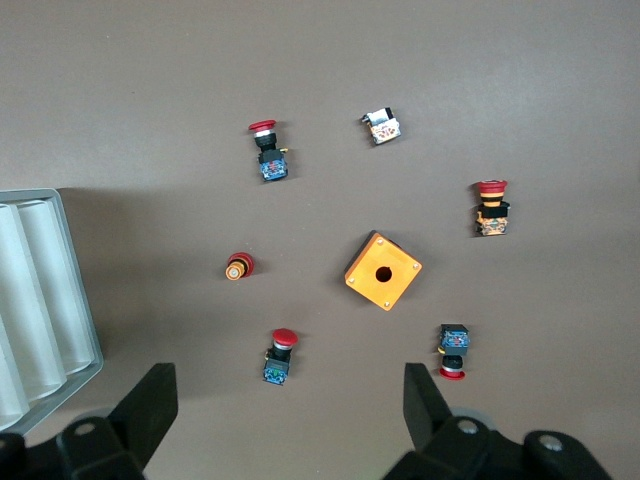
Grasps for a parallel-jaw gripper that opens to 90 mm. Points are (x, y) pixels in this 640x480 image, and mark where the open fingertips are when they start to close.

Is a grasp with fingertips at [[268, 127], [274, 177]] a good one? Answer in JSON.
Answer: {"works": false, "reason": "too_narrow"}

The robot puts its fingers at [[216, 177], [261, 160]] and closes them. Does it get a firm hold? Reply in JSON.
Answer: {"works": false, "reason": "finger_hits_object"}

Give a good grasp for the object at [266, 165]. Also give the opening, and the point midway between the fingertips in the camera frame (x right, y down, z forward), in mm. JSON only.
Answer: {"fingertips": [[252, 156], [289, 146]], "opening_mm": 54, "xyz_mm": [-72, -130, 539]}

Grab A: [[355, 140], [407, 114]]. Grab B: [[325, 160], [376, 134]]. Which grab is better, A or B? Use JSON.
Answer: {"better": "A", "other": "finger_hits_object"}

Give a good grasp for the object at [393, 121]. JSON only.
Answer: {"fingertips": [[362, 136], [398, 115]]}

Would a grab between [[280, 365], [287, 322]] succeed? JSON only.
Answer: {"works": false, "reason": "finger_hits_object"}

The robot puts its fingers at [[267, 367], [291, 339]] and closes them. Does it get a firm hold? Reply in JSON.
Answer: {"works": false, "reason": "too_narrow"}

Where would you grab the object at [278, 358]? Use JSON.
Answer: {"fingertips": [[261, 348], [297, 358]]}

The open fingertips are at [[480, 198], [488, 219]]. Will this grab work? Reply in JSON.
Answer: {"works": false, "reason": "too_narrow"}

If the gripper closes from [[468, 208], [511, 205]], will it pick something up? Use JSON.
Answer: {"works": true}

